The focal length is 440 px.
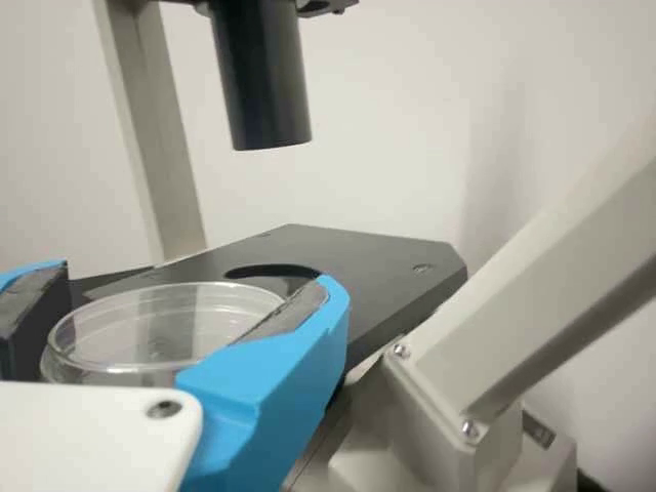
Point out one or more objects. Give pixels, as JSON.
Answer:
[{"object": "clear round plastic petri dish", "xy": [165, 323]}]

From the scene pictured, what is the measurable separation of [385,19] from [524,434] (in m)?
0.351

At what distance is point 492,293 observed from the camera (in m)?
0.164

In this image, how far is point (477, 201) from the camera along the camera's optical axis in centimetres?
39.0

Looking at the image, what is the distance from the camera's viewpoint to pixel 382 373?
0.198 meters

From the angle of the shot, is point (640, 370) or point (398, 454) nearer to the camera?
point (398, 454)

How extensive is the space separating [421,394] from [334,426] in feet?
0.245

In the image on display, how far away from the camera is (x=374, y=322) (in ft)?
0.633

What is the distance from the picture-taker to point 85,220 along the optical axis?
89.6cm

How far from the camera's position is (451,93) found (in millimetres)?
382

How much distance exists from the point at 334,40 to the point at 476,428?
1.276 feet

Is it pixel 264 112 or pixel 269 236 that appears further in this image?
pixel 269 236

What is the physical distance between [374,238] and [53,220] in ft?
2.684

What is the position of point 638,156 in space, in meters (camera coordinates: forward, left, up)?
(0.128, -0.088, 0.025)

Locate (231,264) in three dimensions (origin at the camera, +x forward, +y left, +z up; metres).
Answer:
(0.293, 0.064, -0.013)

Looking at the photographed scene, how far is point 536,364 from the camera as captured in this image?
0.531 feet

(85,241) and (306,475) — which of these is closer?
(306,475)

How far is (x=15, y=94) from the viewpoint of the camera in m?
0.815
